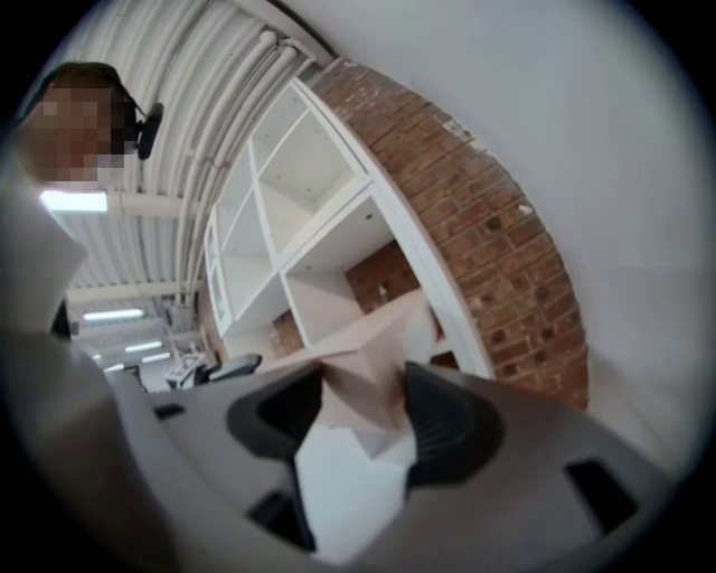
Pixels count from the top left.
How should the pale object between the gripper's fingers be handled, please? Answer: Please hold it gently but securely, so that it is neither crushed nor dropped.
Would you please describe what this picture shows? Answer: A fisheye view past a gripper's dark fingers shows a pale, angular, box-like object between them, with white shelving, a brick wall, a ceiling with exposed pipes, and a person with a blurred face wearing a headset on the left.
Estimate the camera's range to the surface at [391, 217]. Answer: ~218 millimeters
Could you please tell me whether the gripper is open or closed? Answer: Partly open, around an object.
